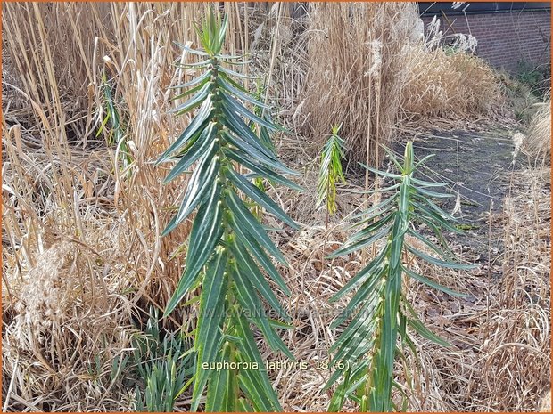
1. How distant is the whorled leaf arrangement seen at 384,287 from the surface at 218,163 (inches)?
14.5
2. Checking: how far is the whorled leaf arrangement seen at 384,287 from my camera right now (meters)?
1.341
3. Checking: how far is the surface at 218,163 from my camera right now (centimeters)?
129.4
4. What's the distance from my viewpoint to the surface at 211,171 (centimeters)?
128.8
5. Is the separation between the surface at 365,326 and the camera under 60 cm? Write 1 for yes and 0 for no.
0
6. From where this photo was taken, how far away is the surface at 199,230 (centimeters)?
128.8
